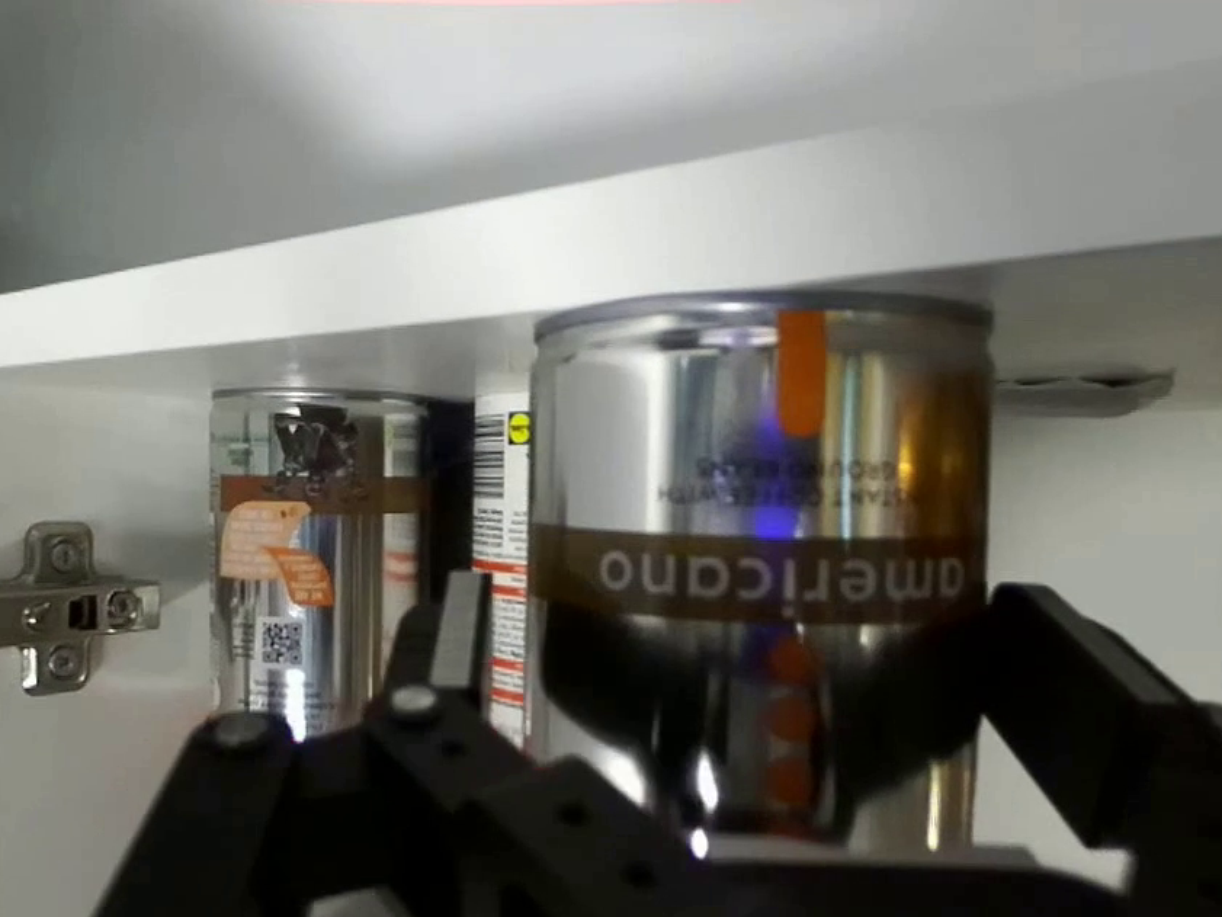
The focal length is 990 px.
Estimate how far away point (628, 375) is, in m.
0.144
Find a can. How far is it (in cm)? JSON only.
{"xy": [759, 441], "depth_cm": 13.7}
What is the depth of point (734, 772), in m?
0.140
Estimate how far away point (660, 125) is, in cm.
43.6
